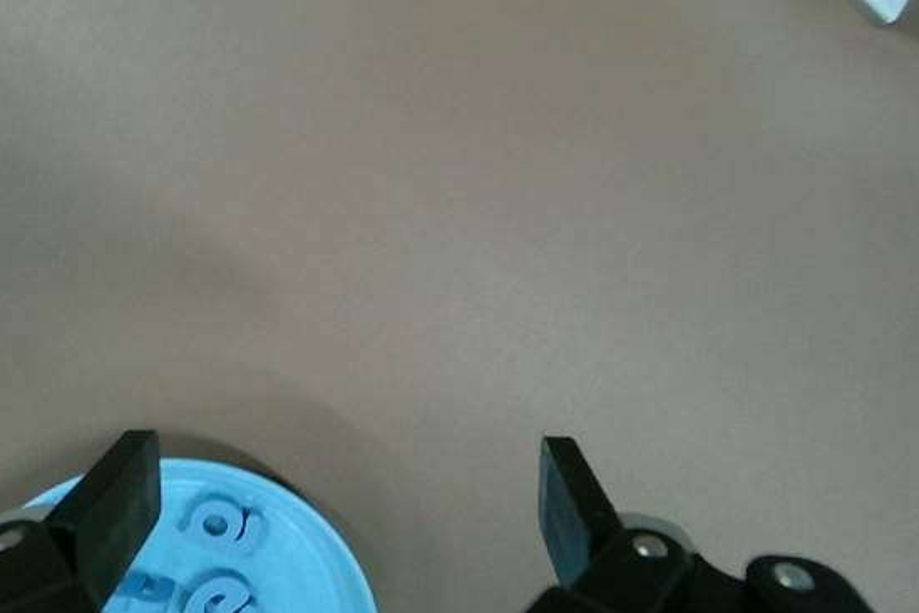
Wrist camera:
Distance from the fingertips to the blue plate @ (x=302, y=565): 179 mm.
